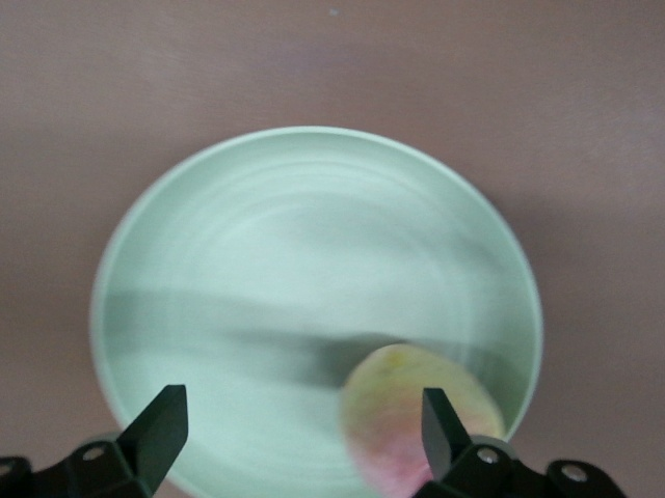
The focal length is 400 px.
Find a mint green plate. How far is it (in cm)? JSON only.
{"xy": [292, 251], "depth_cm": 21.7}
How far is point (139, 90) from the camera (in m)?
0.204
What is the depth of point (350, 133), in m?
0.193
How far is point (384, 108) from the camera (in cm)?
20.2
